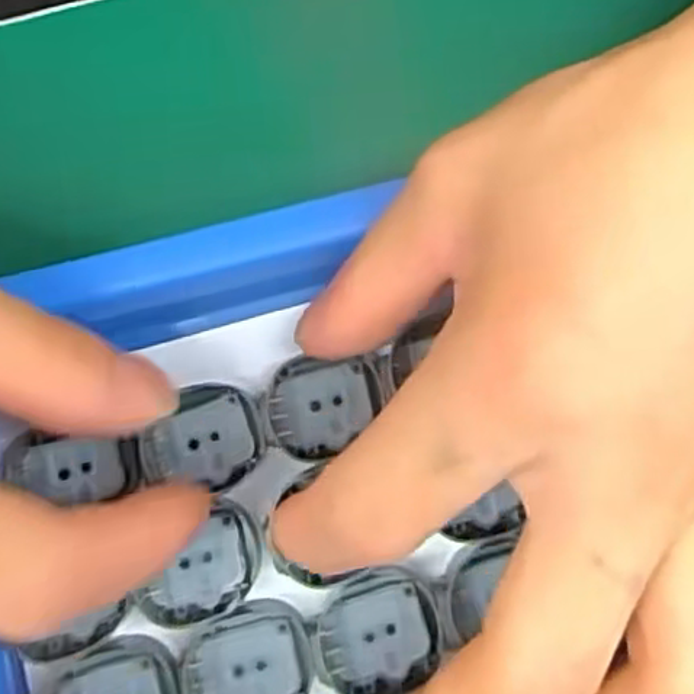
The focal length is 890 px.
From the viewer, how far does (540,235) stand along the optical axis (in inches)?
5.59

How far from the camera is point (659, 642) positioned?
0.154 meters

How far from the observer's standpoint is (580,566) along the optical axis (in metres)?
0.149

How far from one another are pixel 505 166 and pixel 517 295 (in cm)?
2.7

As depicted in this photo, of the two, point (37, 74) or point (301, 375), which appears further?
point (37, 74)

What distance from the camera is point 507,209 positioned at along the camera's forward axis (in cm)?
14.9

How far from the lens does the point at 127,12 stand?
0.268 meters

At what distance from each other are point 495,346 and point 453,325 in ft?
0.038

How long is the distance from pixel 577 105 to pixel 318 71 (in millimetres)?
149

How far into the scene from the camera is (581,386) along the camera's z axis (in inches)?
5.38

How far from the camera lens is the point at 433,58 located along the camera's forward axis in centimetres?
27.9

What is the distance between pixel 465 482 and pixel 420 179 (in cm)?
5.8

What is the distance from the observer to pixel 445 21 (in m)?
0.275

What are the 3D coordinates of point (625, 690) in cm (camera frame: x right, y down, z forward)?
(4.6, 5.5, 15.8)

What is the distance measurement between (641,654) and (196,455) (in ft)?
0.347

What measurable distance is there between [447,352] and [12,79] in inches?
7.12

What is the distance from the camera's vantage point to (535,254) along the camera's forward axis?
0.141 metres

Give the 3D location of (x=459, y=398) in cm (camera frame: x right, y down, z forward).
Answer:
(1.8, 0.7, 14.3)

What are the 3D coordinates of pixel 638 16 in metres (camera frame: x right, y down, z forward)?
(0.090, -0.102, 0.257)
